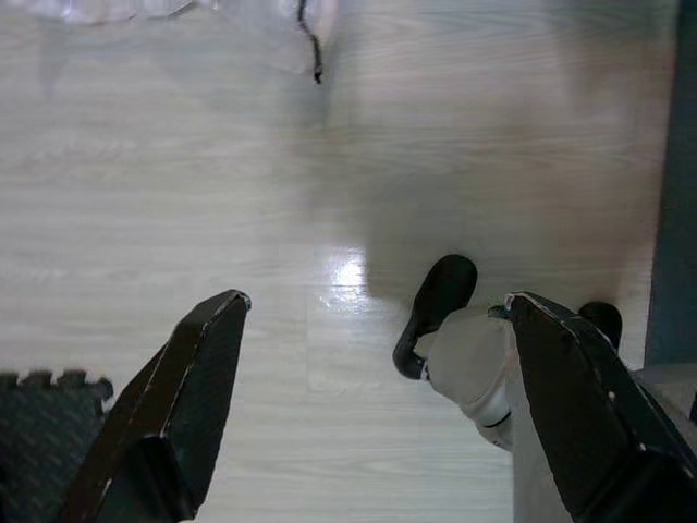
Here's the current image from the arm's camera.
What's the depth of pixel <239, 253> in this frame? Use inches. Somewhere near 25.7 inches.
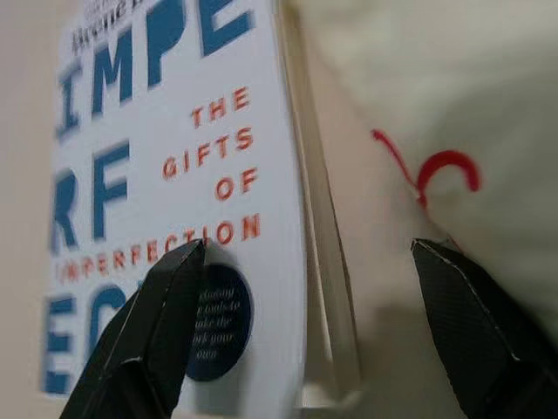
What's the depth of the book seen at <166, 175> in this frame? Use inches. Somewhere near 5.1 inches.
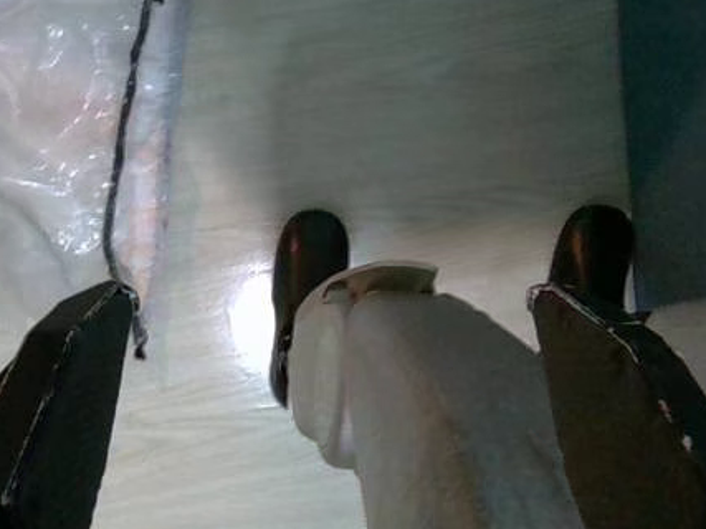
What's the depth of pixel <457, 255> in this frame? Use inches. Somewhere near 24.7 inches.
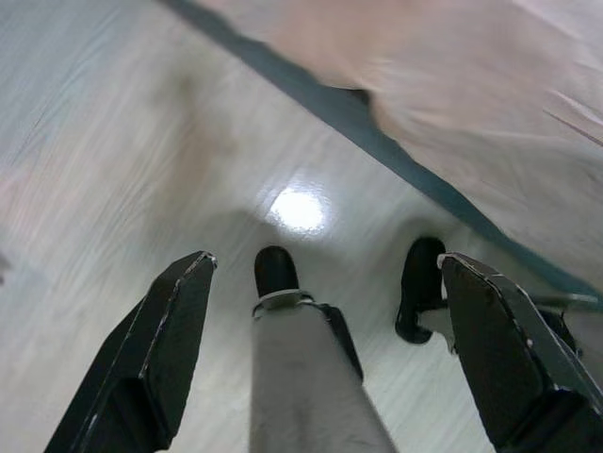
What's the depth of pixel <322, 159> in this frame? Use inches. Somewhere near 24.6 inches.
